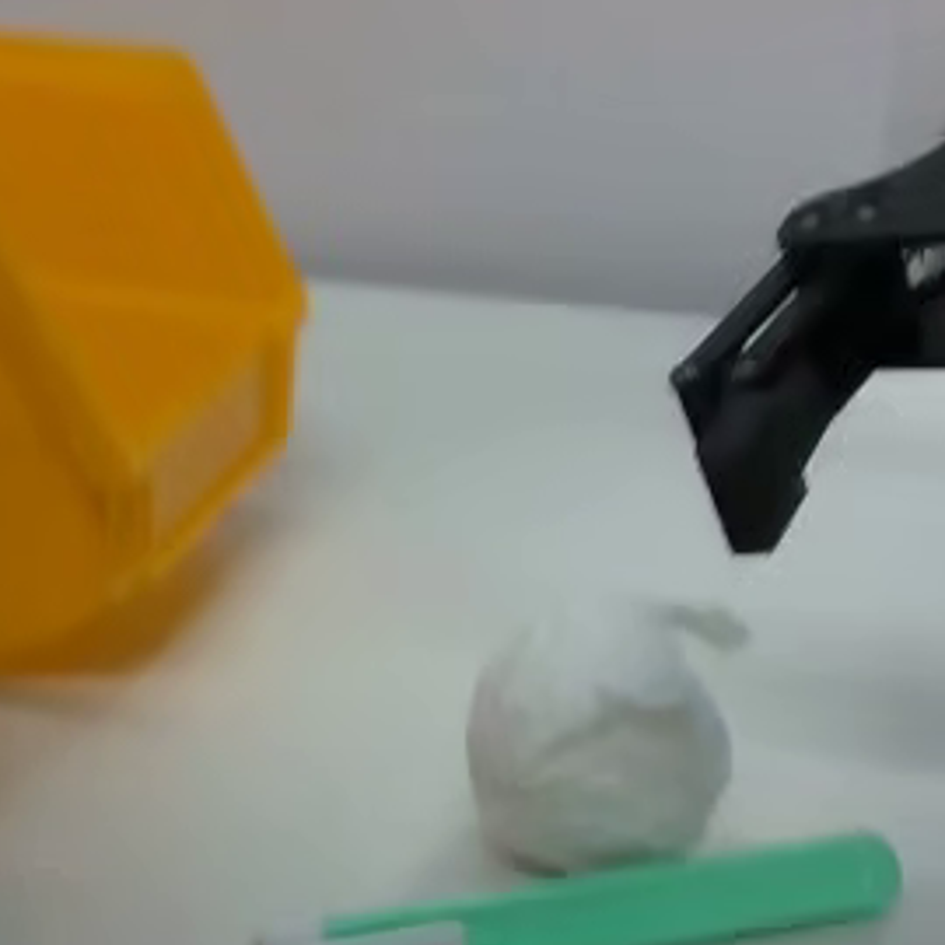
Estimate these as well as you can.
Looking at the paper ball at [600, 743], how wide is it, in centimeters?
Roughly 4.8 cm.
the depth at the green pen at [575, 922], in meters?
0.381 m from the camera.
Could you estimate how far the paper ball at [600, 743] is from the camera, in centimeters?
That's 38.5 cm.
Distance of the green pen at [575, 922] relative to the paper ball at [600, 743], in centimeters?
roughly 3.3 cm
